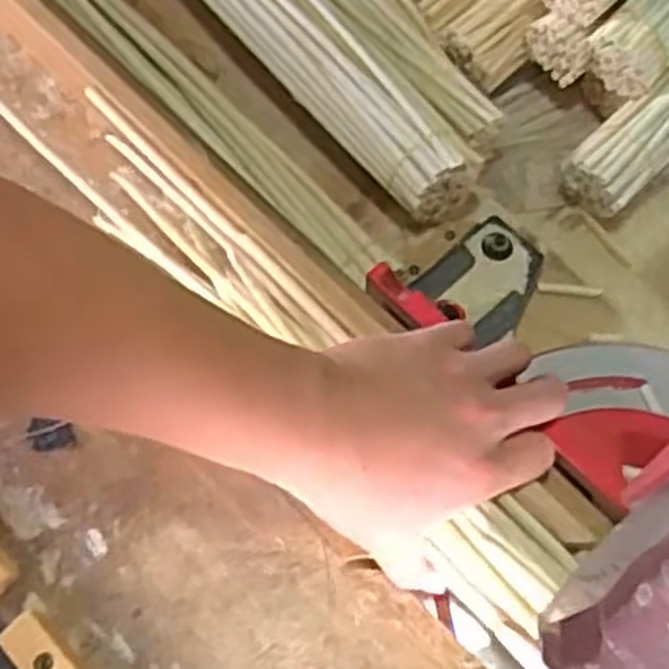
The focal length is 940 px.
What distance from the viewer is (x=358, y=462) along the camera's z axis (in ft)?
1.350

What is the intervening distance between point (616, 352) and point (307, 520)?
0.207m

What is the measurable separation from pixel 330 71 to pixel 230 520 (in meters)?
0.310

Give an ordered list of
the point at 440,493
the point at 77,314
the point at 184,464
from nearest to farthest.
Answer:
the point at 77,314
the point at 440,493
the point at 184,464

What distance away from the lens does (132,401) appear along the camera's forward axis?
35.4cm

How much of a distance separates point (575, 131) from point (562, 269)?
13.1cm

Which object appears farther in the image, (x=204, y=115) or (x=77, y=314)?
(x=204, y=115)

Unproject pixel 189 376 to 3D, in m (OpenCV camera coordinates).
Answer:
(-0.054, 0.015, 0.359)

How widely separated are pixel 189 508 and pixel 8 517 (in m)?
0.092

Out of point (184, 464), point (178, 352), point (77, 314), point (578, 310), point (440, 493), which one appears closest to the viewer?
point (77, 314)

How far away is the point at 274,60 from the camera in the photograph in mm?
663

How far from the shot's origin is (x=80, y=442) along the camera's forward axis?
523mm

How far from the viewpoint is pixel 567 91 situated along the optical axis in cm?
73.1

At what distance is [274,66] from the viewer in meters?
0.666

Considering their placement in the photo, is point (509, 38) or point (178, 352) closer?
point (178, 352)

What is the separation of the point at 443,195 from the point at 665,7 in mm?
211

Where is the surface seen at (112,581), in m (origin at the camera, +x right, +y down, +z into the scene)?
(-0.110, 0.123, 0.492)

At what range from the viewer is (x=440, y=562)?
0.459 m

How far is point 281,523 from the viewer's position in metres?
0.502

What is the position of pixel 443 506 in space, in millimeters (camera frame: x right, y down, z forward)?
(50, 78, 433)

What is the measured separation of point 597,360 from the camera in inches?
21.77

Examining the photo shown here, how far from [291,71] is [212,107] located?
0.065 m

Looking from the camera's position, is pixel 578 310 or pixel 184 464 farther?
pixel 578 310
